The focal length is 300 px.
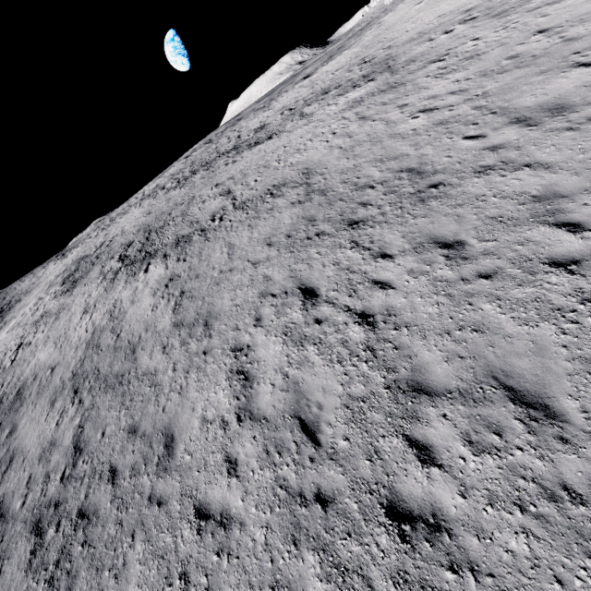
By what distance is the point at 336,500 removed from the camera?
5355 mm

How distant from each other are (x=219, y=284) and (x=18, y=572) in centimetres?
978

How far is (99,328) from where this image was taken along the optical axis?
15.7m

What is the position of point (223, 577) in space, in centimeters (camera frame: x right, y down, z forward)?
(-132, 515, 539)

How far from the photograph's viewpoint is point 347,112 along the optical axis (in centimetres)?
1806

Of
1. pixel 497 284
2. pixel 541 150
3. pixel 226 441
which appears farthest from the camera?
pixel 541 150

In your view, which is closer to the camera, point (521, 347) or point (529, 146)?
point (521, 347)

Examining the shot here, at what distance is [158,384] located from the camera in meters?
9.96

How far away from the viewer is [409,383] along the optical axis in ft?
19.9

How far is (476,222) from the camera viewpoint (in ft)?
25.7

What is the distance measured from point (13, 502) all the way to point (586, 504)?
47.9ft

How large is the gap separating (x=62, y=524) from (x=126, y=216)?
44.1 metres

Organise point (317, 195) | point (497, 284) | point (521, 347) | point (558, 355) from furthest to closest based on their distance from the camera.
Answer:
point (317, 195), point (497, 284), point (521, 347), point (558, 355)

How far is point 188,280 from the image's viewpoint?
14180 millimetres

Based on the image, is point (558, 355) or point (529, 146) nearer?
point (558, 355)

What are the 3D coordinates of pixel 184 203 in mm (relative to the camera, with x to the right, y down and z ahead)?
(-9614, -7939, 25531)

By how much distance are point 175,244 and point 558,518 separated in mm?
19570

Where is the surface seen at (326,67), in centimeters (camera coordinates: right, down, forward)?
(348, -2561, 3325)

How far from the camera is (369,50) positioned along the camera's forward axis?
82.4ft

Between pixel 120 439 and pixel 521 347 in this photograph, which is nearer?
pixel 521 347

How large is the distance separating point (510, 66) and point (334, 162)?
7.45m

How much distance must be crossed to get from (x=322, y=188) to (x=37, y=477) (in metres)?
15.0

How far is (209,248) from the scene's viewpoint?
50.8 feet
